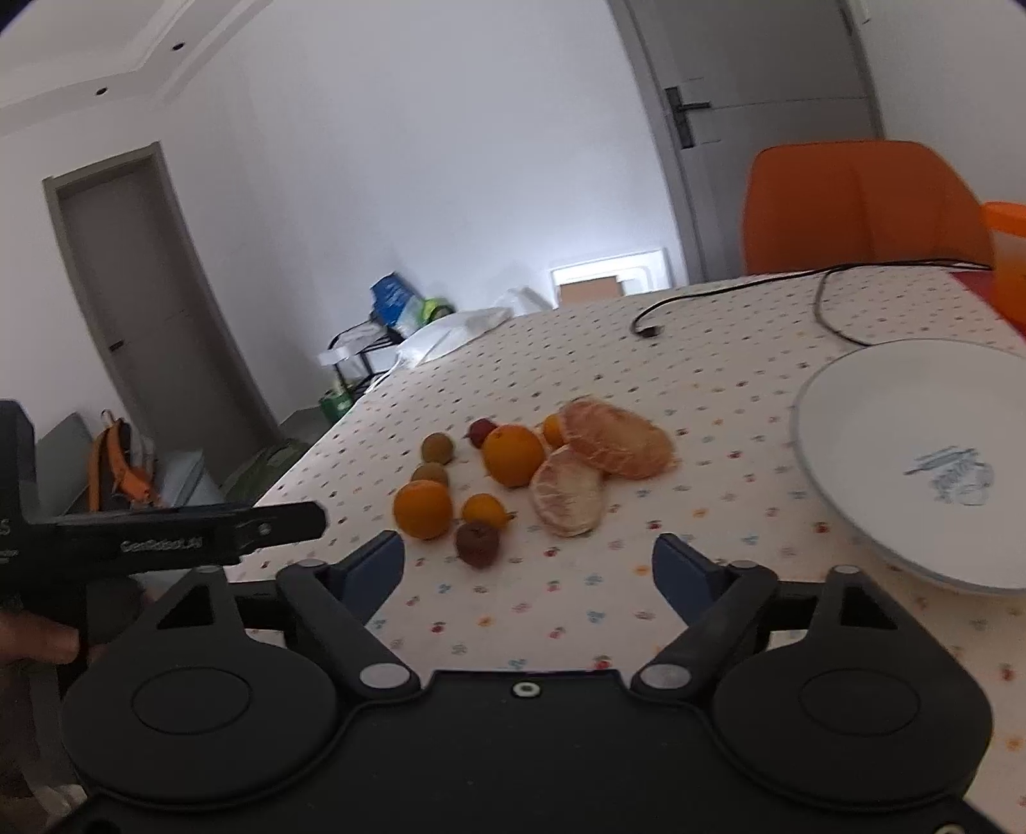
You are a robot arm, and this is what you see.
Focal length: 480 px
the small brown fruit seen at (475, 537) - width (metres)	0.024
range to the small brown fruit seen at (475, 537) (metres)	0.254
